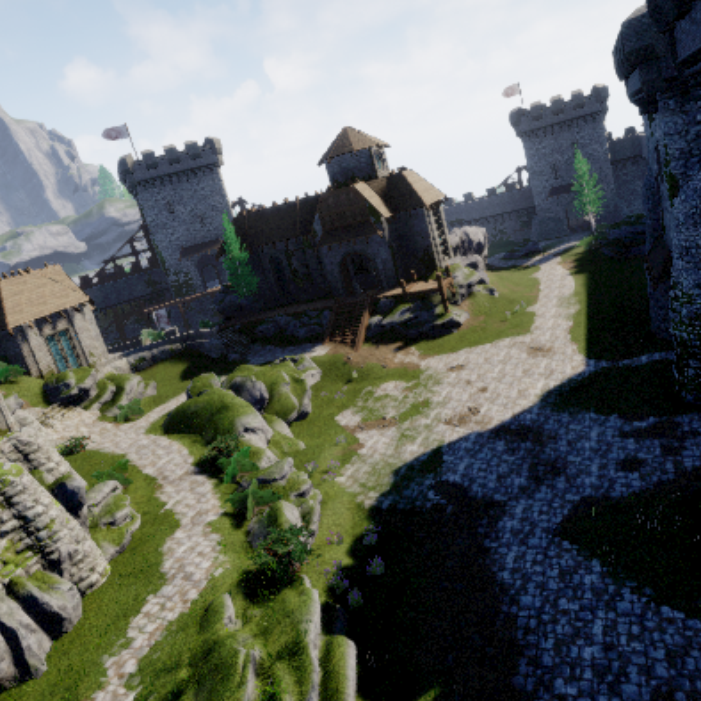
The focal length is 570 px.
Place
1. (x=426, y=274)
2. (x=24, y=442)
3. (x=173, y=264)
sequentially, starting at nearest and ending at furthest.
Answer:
1. (x=24, y=442)
2. (x=426, y=274)
3. (x=173, y=264)

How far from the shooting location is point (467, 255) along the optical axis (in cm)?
5427

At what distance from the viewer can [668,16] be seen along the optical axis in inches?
502

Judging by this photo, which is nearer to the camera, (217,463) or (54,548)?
(54,548)

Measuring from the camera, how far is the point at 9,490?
19.4 m

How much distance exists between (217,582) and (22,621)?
5600 mm

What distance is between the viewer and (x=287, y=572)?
1891 cm

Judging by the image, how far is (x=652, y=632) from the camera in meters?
15.7

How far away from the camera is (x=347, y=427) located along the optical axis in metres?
33.0

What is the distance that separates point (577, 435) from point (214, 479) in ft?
54.7

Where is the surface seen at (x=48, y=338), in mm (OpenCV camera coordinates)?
(-21793, -1010, 42301)

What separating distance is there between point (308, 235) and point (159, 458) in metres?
28.4

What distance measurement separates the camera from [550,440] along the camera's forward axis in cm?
2611

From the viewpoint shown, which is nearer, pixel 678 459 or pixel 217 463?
pixel 678 459

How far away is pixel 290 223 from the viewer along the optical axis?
173ft

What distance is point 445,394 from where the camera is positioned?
111 ft

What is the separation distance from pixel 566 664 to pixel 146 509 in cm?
1724

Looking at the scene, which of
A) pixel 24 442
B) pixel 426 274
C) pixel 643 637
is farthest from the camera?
pixel 426 274

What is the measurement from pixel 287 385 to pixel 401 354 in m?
9.25

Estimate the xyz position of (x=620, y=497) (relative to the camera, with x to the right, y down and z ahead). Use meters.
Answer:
(10.09, 5.40, 21.25)

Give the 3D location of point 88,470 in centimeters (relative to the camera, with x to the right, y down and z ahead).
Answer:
(-1308, 589, 2959)

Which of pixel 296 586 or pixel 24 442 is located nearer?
pixel 296 586

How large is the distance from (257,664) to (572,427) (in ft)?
58.5
